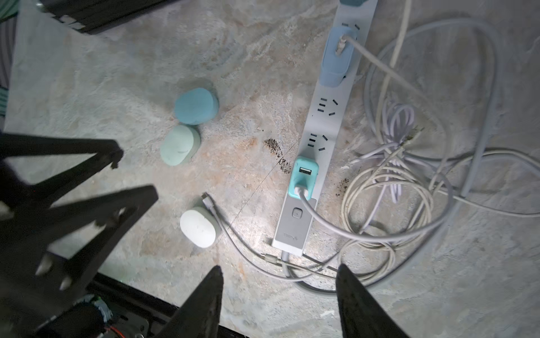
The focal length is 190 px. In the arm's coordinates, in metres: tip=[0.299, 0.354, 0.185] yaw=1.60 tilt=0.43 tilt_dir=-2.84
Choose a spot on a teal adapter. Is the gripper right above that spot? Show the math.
Teal adapter: at (306, 167)
Going straight down, the gripper lands at: (290, 202)
Offset right in the image ≈ 0.019 m
Offset up in the image ≈ 0.046 m
Image right, in the arm's axes = (cos(yaw), sin(yaw)) = (cos(1.60), sin(1.60)) = (-0.029, 1.000)
Image up, in the arm's axes = (-sin(yaw), cos(yaw)) = (-1.000, -0.029)
Move = offset right × image right + offset up × image up = 0.019 × (-0.029, 1.000) + 0.046 × (-1.000, -0.029) = (-0.047, 0.018) m
Goal = tip + move = (0.299, 0.354) + (-0.047, 0.018) = (0.252, 0.372) m
Length of the move = √((-0.047)² + 0.018²) = 0.050 m
Lined up (within 0.02 m)? 0.050 ≥ 0.02, so no
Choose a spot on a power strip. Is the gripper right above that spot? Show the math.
Power strip: at (355, 17)
Going straight down, the gripper lands at: (290, 202)
Offset right in the image ≈ 0.074 m
Offset up in the image ≈ 0.209 m
Image right, in the arm's axes = (cos(yaw), sin(yaw)) = (cos(1.60), sin(1.60)) = (-0.029, 1.000)
Image up, in the arm's axes = (-sin(yaw), cos(yaw)) = (-1.000, -0.029)
Move = offset right × image right + offset up × image up = 0.074 × (-0.029, 1.000) + 0.209 × (-1.000, -0.029) = (-0.211, 0.068) m
Goal = tip + move = (0.299, 0.354) + (-0.211, 0.068) = (0.088, 0.422) m
Length of the move = √((-0.211)² + 0.068²) = 0.222 m
Lined up (within 0.02 m)? 0.222 ≥ 0.02, so no
